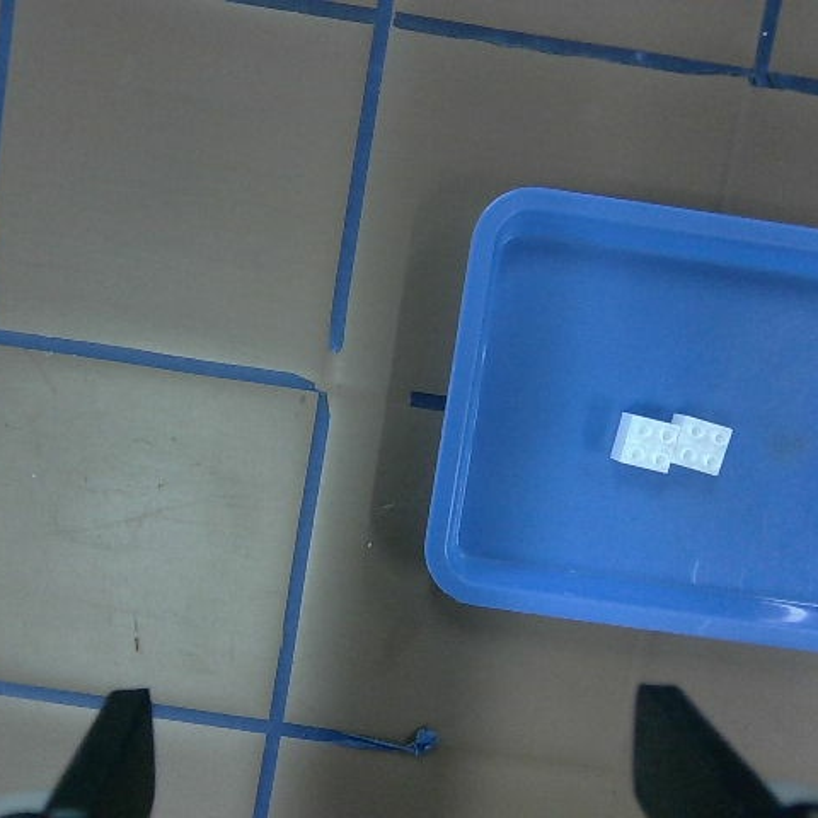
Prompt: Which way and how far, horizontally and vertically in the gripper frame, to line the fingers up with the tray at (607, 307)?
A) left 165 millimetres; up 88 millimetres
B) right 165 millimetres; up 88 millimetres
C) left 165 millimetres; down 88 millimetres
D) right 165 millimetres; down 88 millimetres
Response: B) right 165 millimetres; up 88 millimetres

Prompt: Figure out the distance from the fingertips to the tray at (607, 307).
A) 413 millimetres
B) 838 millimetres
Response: A) 413 millimetres

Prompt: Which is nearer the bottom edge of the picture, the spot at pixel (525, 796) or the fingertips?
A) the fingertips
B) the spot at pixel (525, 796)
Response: B) the spot at pixel (525, 796)

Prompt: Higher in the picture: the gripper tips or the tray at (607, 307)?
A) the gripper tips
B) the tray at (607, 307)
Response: B) the tray at (607, 307)

